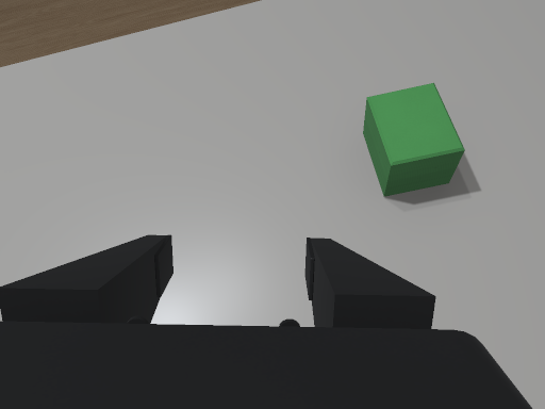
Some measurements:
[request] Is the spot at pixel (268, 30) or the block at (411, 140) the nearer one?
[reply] the block at (411, 140)
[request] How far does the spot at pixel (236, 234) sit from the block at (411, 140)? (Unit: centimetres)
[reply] about 11.9 centimetres
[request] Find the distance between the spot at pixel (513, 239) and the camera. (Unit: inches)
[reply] about 9.8 inches
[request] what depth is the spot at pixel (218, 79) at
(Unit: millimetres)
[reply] about 335 millimetres
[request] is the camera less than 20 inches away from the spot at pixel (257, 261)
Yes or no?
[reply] yes
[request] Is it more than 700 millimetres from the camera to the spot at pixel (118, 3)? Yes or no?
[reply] yes
